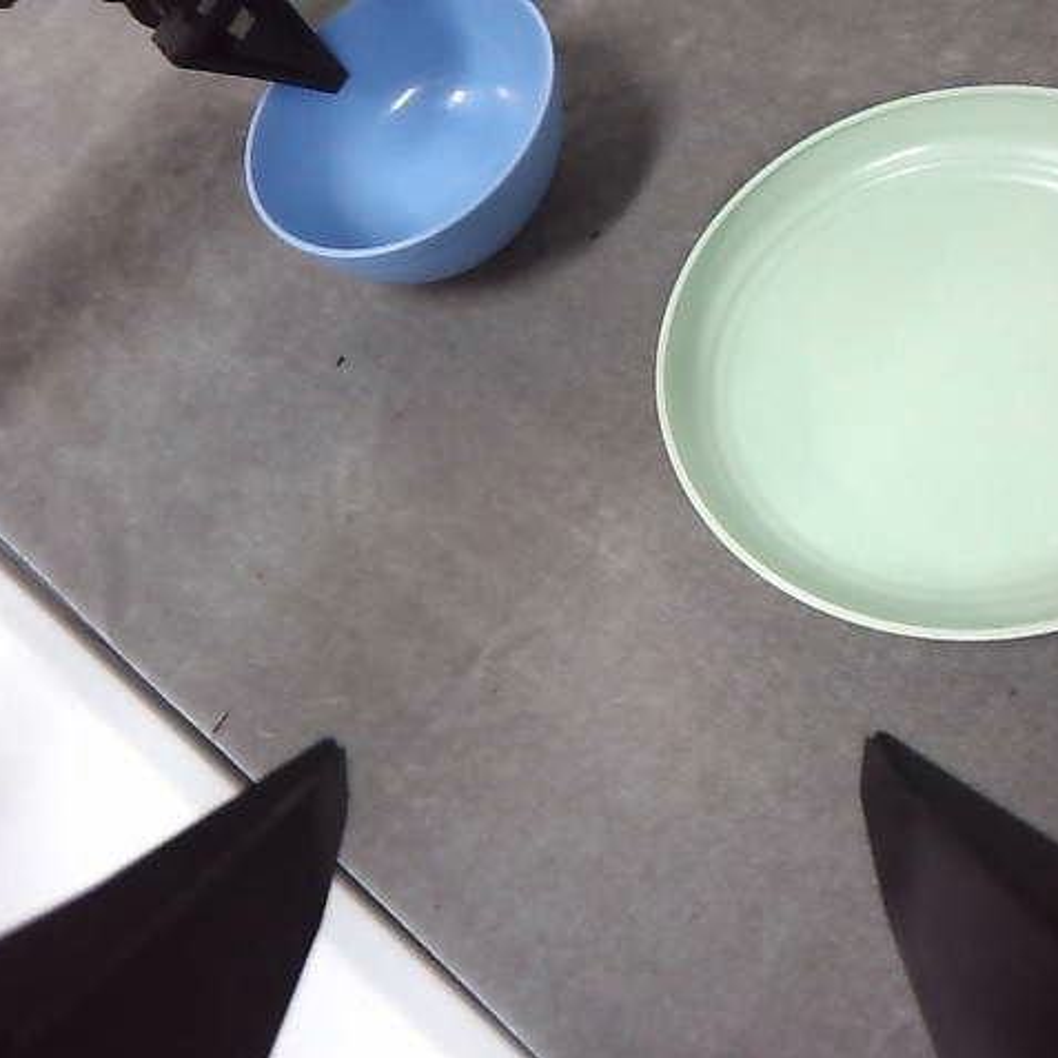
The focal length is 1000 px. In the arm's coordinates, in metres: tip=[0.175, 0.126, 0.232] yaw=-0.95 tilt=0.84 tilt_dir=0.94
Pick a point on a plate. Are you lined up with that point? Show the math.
Plate: pixel (974, 353)
Going straight down, the gripper lands at: (832, 894)
Offset right in the image ≈ 0.065 m
Offset up in the image ≈ 0.176 m
Image right, in the arm's axes = (cos(yaw), sin(yaw)) = (cos(-0.95), sin(-0.95)) = (0.582, -0.813)
Image up, in the arm's axes = (-sin(yaw), cos(yaw)) = (0.813, 0.582)
Move = offset right · image right + offset up · image up = 0.065 · (0.582, -0.813) + 0.176 · (0.813, 0.582) = (0.181, 0.050) m
Goal = tip + move = (0.175, 0.126) + (0.181, 0.050) = (0.356, 0.176) m
Distance to move = √(0.181² + 0.050²) = 0.188 m
Lined up (within 0.02 m)? 0.188 ≥ 0.02, so no
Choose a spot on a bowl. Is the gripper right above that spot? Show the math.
Bowl: pixel (420, 156)
Going straight down, the gripper lands at: (832, 894)
Offset right in the image ≈ -0.155 m
Offset up in the image ≈ 0.318 m
Image right, in the arm's axes = (cos(yaw), sin(yaw)) = (cos(-0.95), sin(-0.95)) = (0.582, -0.813)
Image up, in the arm's axes = (-sin(yaw), cos(yaw)) = (0.813, 0.582)
Move = offset right · image right + offset up · image up = -0.155 · (0.582, -0.813) + 0.318 · (0.813, 0.582) = (0.168, 0.311) m
Goal = tip + move = (0.175, 0.126) + (0.168, 0.311) = (0.343, 0.437) m
Distance to move = √(0.168² + 0.311²) = 0.353 m
Lined up (within 0.02 m)? 0.353 ≥ 0.02, so no
